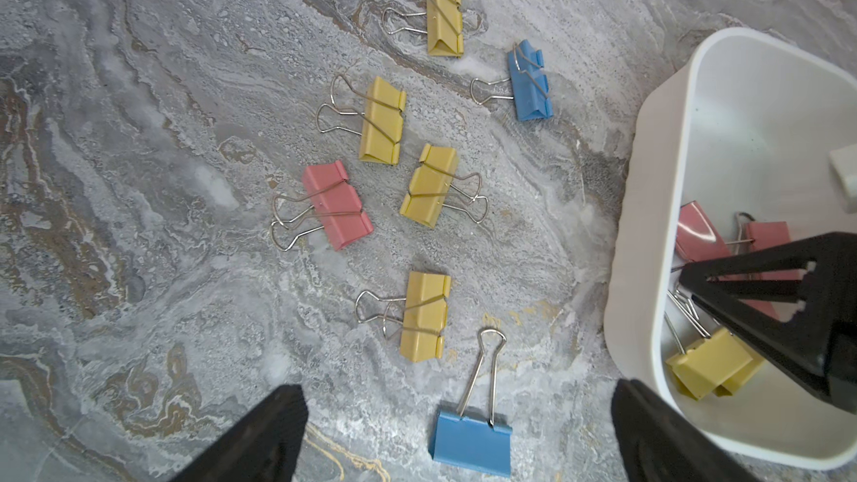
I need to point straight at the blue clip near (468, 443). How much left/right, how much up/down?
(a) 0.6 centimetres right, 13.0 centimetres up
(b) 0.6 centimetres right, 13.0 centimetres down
b
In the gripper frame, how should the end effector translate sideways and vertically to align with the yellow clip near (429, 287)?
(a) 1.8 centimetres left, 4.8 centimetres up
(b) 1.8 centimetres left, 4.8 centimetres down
b
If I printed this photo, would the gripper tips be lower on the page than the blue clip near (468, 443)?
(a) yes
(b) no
b
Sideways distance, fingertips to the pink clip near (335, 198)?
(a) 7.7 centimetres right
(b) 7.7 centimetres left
b
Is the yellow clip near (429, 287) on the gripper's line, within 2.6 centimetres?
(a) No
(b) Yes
a
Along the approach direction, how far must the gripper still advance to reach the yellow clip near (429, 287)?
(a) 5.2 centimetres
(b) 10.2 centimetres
b
